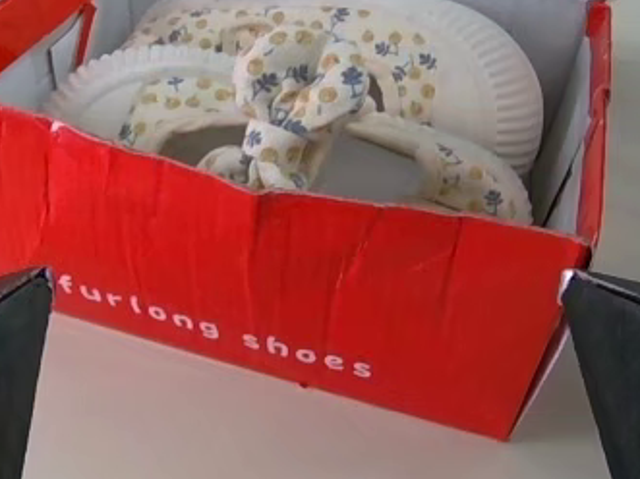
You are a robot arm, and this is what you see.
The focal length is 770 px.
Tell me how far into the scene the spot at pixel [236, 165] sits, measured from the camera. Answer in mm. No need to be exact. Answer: 218
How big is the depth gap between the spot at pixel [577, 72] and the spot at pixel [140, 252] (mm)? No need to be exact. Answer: 82
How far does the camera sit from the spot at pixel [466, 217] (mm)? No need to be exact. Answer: 179
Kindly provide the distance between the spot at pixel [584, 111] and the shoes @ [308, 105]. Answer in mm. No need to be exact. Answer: 99
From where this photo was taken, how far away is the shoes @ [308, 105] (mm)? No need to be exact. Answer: 211
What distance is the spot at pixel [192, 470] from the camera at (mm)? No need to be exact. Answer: 194
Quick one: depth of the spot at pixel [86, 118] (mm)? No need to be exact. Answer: 256
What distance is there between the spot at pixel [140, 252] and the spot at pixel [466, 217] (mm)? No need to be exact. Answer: 89
